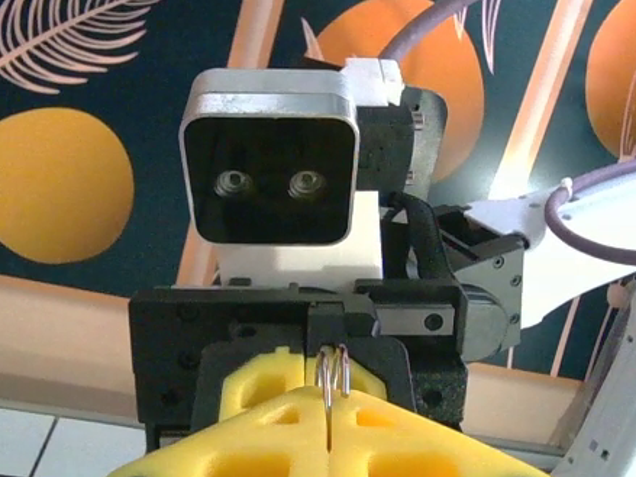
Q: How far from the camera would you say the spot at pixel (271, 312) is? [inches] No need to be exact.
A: roughly 6 in
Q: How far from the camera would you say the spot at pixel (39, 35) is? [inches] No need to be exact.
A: roughly 23 in
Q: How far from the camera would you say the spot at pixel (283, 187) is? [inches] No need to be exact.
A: roughly 6 in
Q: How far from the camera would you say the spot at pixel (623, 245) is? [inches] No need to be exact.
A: roughly 13 in
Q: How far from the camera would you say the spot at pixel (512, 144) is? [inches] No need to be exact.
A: roughly 28 in
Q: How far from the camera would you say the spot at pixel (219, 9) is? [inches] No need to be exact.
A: roughly 24 in
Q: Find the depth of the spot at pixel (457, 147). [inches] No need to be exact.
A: roughly 27 in
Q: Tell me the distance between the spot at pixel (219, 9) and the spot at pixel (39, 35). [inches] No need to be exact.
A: roughly 7 in
